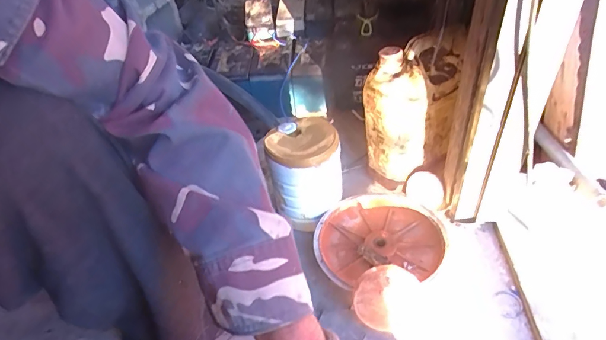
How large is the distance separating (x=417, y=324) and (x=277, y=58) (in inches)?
26.96

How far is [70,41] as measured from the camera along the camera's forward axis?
0.809ft

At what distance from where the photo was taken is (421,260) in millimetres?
670

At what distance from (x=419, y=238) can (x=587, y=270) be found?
10.67 inches

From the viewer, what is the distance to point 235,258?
11.32 inches

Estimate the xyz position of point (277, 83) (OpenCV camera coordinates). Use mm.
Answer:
(-58, -198, 957)

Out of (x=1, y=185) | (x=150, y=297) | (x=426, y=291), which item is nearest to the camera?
(x=1, y=185)

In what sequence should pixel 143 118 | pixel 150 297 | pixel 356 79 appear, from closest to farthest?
pixel 143 118
pixel 150 297
pixel 356 79

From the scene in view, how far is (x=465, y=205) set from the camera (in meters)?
0.735

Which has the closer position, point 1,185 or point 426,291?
point 1,185

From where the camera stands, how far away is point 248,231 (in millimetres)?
292

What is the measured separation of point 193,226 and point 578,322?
0.576 meters

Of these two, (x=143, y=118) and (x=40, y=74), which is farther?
(x=143, y=118)

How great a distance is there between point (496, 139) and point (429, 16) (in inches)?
21.15

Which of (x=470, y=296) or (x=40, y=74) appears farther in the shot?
(x=470, y=296)

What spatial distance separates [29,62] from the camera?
0.237 metres

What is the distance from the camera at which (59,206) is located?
0.876ft

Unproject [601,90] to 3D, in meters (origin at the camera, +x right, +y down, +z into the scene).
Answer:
(0.554, -0.147, 0.773)

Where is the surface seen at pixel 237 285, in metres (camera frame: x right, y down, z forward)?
(-0.045, 0.079, 0.286)

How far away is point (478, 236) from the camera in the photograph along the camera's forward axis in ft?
2.407

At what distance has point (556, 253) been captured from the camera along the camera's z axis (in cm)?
70.8

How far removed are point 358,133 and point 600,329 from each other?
1.997 ft

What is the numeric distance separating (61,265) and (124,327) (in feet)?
0.883
